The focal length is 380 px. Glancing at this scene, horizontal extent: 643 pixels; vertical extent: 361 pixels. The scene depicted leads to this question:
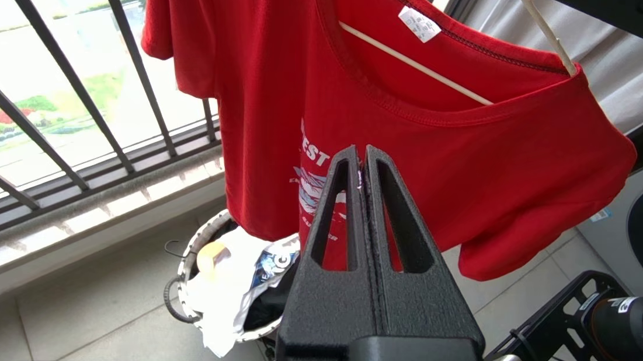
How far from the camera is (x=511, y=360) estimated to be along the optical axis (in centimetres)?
53.3

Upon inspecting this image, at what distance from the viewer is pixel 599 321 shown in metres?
0.54

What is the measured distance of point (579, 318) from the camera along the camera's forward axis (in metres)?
0.56

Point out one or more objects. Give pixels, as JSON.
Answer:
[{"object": "tiled floor", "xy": [98, 321]}, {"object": "small round laundry basket", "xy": [191, 262]}]

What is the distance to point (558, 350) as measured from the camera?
575 millimetres

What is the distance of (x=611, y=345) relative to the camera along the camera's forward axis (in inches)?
20.77

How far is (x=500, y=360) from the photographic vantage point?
21.51 inches

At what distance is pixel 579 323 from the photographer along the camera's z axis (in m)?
0.56
